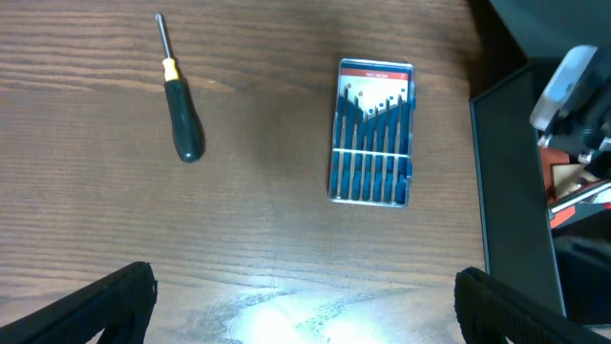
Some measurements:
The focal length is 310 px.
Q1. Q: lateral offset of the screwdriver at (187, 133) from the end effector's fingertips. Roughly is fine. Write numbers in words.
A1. Left: eleven centimetres

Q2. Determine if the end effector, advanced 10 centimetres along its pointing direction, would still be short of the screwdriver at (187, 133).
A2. Yes

